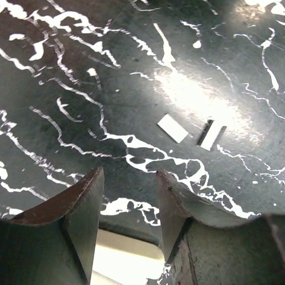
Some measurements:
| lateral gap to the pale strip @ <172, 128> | right: 37 mm |
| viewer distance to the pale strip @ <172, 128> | 202 mm |
